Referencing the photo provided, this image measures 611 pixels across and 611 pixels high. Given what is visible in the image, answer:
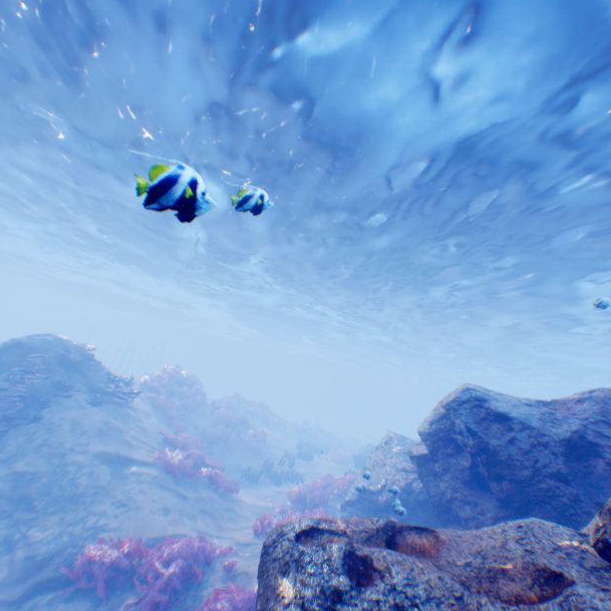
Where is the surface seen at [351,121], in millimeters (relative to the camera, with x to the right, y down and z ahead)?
(1445, -5787, 10022)

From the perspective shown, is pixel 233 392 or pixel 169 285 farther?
pixel 169 285

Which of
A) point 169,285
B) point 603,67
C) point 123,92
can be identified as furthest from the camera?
point 169,285

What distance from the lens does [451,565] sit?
3227 mm

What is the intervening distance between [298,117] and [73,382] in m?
13.7

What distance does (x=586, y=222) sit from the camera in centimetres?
1237

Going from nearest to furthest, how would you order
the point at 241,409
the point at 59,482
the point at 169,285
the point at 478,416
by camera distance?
1. the point at 478,416
2. the point at 59,482
3. the point at 241,409
4. the point at 169,285

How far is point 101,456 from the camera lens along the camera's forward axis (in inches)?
424

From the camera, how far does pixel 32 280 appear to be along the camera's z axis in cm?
4824

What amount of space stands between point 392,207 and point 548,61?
6.90m

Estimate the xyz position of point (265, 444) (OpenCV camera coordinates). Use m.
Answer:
(-2.86, 10.00, 23.01)

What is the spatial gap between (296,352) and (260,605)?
2687 inches

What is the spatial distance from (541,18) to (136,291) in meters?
44.1

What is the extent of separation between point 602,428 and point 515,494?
2.02 meters

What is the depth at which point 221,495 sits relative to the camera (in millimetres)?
12276

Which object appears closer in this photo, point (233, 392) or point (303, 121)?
point (303, 121)

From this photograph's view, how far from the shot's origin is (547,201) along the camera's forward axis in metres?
11.7

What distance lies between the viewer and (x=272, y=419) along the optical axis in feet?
105

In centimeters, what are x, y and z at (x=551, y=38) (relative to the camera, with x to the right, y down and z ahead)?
(539, -584, 696)

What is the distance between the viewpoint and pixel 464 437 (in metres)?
7.04

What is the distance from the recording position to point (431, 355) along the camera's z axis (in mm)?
44540

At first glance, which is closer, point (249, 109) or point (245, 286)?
point (249, 109)

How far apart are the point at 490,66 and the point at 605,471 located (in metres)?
8.92
